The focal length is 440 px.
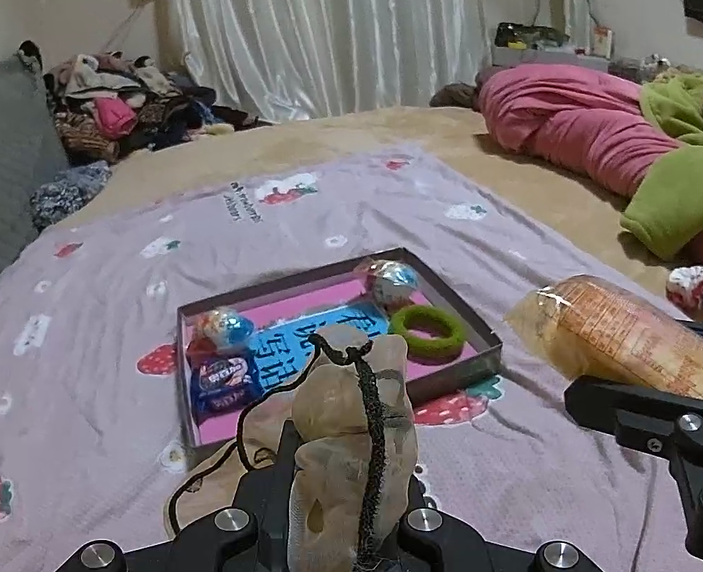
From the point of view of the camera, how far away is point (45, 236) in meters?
0.84

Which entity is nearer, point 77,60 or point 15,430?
point 15,430

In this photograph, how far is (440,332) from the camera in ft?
1.52

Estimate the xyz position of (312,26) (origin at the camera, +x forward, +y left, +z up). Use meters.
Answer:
(2.329, 0.218, 1.577)

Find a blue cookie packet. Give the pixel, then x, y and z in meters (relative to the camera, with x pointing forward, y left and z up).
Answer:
[219, 385], at (0.395, 0.124, -0.093)

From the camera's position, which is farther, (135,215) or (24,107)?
(24,107)

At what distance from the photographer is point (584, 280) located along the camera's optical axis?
5.71 inches

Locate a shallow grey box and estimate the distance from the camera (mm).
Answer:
(483,363), 404 mm

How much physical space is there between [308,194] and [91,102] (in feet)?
4.47

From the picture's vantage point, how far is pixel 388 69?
2.66m

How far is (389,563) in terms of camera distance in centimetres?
6.9

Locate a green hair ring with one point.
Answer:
[427,331]

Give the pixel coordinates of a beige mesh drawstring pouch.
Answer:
(351, 445)

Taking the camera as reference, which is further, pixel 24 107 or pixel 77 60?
pixel 77 60

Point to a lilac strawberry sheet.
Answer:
[92,367]

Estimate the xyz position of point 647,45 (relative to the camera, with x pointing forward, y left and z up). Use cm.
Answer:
(197.7, -184.8, 153.5)

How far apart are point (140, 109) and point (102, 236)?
115.4 cm

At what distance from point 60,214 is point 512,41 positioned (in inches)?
121.39

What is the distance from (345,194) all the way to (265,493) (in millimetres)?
769

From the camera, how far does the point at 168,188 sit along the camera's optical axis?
1.07m

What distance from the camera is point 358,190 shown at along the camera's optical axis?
2.751ft

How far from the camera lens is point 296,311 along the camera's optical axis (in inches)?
20.76
